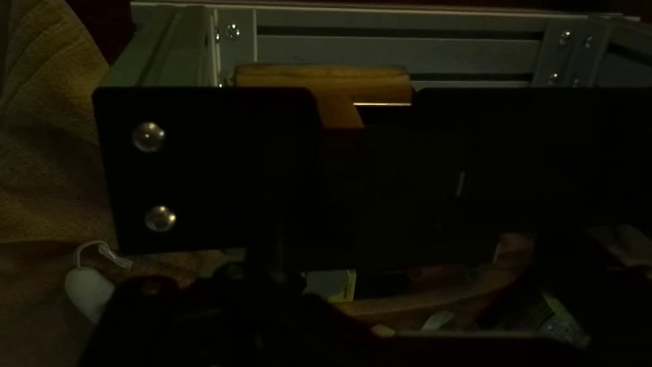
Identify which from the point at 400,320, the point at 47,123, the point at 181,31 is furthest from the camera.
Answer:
the point at 400,320

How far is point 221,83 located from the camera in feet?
1.337

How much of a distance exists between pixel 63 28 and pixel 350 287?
0.412 meters

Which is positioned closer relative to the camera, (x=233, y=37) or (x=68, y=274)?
(x=233, y=37)

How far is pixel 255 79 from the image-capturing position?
289 millimetres

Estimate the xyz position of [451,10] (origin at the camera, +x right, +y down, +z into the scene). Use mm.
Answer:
(118, -163, 445)

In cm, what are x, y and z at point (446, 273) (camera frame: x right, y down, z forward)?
(15.5, 11.6, 61.3)

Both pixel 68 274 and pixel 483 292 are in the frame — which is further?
pixel 483 292

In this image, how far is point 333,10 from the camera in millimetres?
408

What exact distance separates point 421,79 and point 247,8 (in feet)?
0.575

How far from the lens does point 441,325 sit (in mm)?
661

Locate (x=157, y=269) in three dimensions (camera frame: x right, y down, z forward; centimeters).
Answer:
(-18.7, 9.5, 52.2)

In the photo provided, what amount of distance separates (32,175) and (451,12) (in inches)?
16.80

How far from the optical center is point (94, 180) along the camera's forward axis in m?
0.470

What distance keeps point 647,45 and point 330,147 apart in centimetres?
34.3

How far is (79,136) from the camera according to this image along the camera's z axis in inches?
16.69

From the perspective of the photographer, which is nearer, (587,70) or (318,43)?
(318,43)

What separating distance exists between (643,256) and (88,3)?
2.182 feet

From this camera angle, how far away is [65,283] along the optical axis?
50.8 centimetres

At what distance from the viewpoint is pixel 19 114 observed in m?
0.419

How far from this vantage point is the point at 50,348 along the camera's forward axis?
561mm

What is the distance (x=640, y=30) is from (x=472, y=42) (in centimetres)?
13.5

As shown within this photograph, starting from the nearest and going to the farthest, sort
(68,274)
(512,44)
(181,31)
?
1. (181,31)
2. (512,44)
3. (68,274)
